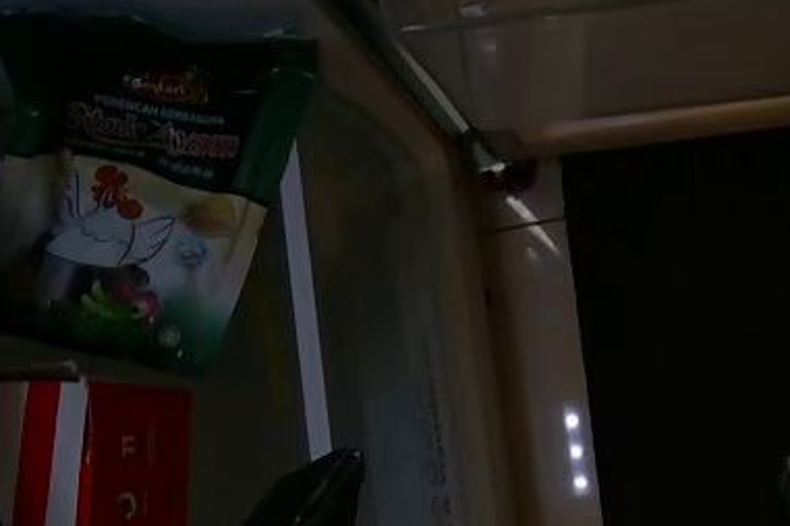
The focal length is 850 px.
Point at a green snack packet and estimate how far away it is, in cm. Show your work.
Position in the image: (144, 189)
Opposite edges: (110, 355), (150, 28)
Apparent size = sqrt((150 - 110)^2 + (355 - 28)^2) = 329 px
Actual size ≈ 15.9 cm
Depth = focal length * actual size / apparent size = 850 * 15.9 / 329 = 41.1 cm
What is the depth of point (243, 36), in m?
0.417
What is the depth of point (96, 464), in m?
0.381
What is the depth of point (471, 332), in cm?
63.7
